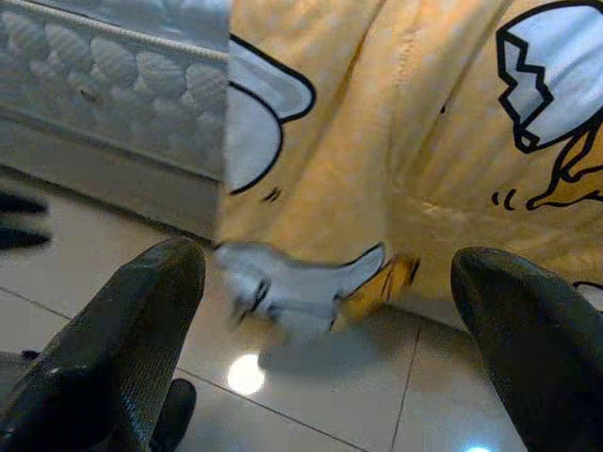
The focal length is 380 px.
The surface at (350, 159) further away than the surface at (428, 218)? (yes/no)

No

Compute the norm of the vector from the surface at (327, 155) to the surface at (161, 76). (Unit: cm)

23.9

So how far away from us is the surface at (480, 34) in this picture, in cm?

31.2

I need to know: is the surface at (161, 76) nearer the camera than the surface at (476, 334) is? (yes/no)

No

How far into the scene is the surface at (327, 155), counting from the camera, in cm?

38.6

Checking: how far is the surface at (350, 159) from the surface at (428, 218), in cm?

12.9

